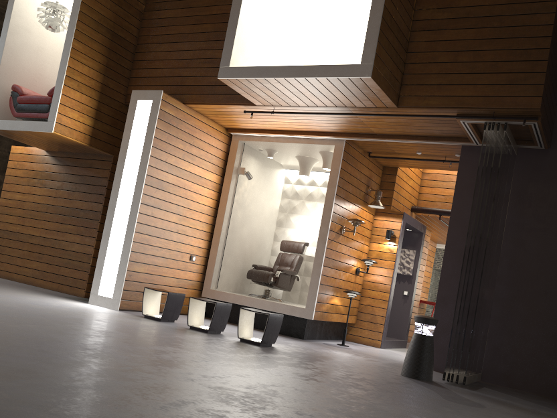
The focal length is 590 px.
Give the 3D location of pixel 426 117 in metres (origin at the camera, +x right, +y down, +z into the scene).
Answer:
(1.80, -1.11, 7.29)

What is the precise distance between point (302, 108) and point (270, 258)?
384 centimetres

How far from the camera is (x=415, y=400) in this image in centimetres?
482

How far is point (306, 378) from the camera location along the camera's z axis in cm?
493

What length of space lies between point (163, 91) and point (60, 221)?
2.69 meters

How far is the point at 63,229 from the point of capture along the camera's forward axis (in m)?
9.49

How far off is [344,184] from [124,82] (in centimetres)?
374

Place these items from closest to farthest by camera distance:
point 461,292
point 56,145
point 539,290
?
point 461,292 → point 539,290 → point 56,145

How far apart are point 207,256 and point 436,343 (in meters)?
3.88

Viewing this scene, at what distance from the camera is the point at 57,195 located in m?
9.71

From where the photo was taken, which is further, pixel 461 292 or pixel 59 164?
pixel 59 164

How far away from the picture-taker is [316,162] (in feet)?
33.2

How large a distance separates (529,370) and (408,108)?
3.53m

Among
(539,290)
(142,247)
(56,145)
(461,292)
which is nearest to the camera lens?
(461,292)

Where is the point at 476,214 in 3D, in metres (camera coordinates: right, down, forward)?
(2.24, 0.06, 6.67)

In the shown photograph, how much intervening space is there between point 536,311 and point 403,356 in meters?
2.43

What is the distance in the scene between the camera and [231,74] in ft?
23.8

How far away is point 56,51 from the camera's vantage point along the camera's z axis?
9.97 meters

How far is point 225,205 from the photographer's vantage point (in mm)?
9618

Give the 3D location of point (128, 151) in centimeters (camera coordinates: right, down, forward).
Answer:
(-210, -81, 845)

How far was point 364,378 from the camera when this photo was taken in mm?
5585

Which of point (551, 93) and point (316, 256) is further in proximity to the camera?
point (316, 256)

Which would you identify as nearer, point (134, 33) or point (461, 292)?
point (461, 292)
